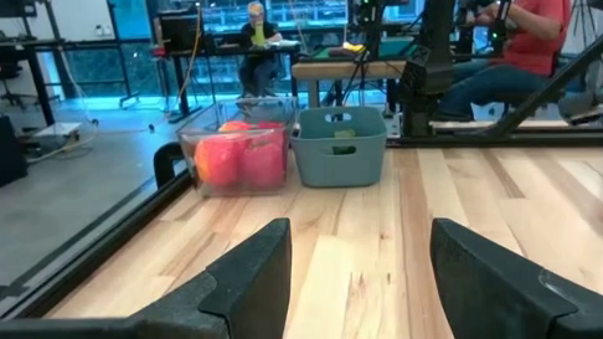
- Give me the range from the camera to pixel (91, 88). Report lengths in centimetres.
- 503.3 cm
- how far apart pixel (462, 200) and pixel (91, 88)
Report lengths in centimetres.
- 539.3 cm
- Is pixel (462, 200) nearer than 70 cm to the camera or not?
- yes
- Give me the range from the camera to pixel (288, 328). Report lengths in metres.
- 0.333 m
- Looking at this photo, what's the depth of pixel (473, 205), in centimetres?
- 50.8 cm
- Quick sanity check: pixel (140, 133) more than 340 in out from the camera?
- no
